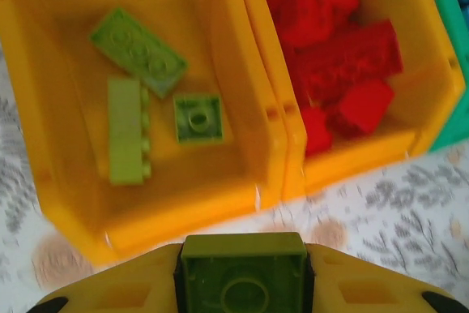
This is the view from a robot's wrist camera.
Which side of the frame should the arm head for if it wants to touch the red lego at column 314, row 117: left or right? right
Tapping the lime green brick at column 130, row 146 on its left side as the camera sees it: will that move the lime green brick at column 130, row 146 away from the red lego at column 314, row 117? no
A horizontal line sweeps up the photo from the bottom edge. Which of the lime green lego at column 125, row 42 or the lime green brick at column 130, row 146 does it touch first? the lime green brick
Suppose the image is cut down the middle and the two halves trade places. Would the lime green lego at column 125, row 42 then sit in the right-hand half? yes
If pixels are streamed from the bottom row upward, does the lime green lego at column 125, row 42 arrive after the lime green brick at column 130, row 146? yes
